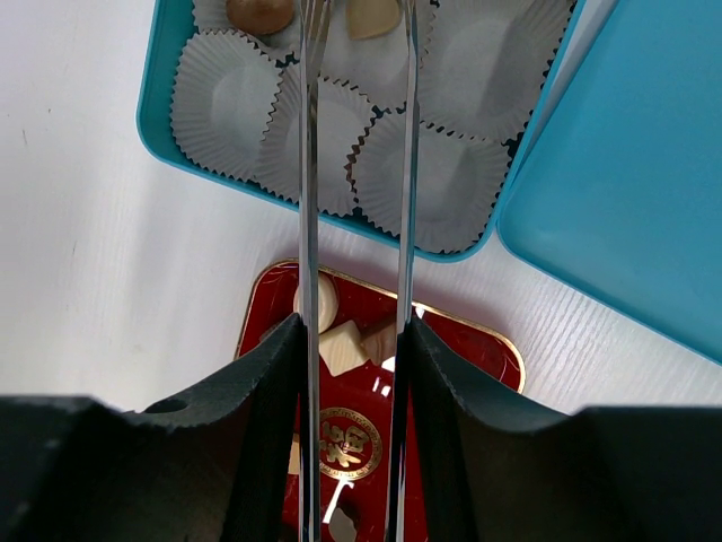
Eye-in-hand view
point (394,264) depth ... 10.4 in.
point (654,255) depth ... 9.1 in.
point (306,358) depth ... 5.2 in.
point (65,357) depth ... 13.2 in.
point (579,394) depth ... 10.2 in.
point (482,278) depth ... 10.1 in.
